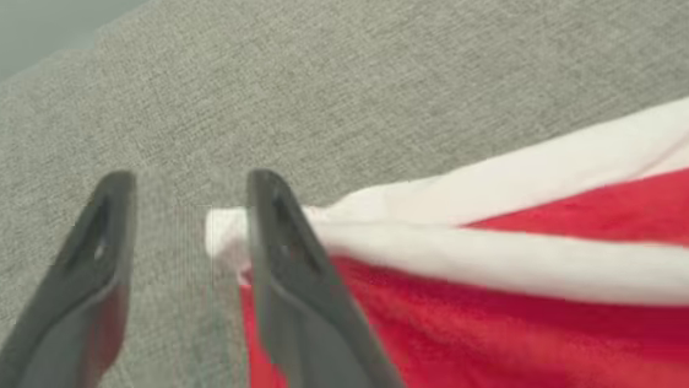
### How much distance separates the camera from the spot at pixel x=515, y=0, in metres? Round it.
Roughly 0.19 m

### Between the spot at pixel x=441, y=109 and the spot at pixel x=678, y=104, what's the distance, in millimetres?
Roughly 51 mm

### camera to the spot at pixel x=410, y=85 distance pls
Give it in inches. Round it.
Roughly 7 in

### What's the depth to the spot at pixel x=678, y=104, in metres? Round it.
Roughly 0.16 m

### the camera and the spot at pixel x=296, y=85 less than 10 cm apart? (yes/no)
No

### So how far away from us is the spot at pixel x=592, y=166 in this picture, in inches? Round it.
Roughly 6 in

